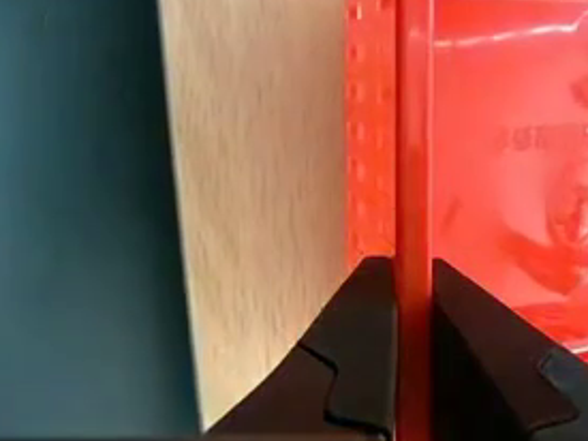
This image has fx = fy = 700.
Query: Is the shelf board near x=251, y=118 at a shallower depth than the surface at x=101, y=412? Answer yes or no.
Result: Yes.
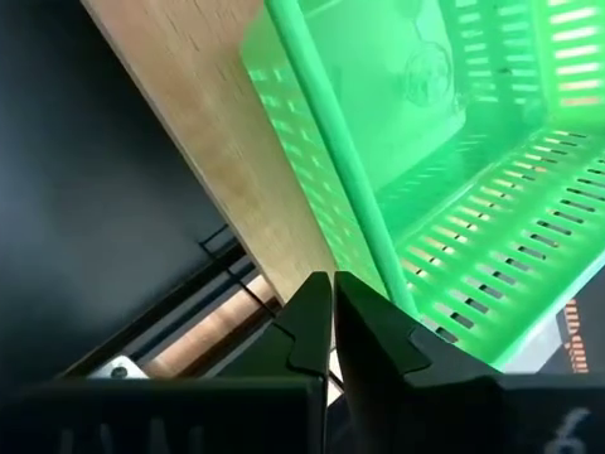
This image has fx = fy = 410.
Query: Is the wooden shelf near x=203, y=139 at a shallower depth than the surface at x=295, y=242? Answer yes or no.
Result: Yes.
